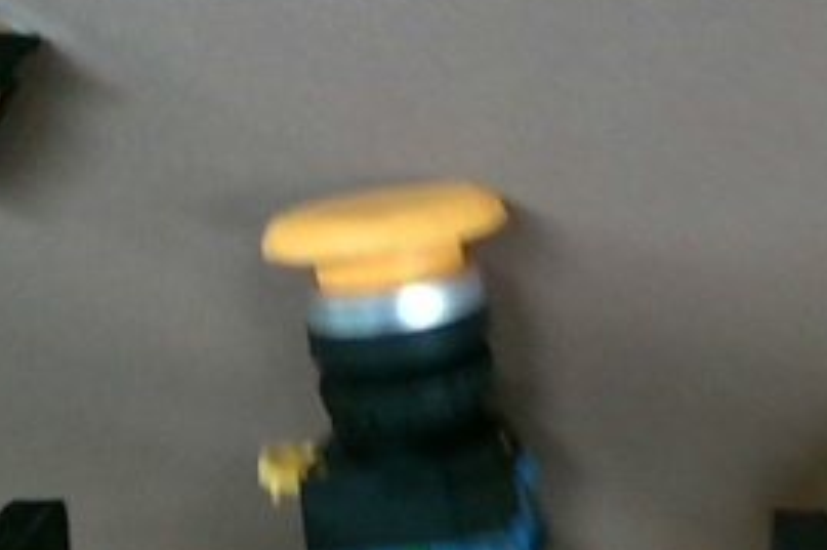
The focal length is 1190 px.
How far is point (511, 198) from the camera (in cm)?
20.8
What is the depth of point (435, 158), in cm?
20.9
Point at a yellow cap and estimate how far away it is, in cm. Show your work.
Location: (370, 241)
Opposite edges: (267, 257), (498, 224)
Apparent size = sqrt((498 - 267)^2 + (257 - 224)^2) = 233 px
Actual size ≈ 3.6 cm
Depth = focal length * actual size / apparent size = 1190 * 3.6 / 233 = 18.4 cm
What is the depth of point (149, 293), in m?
0.213
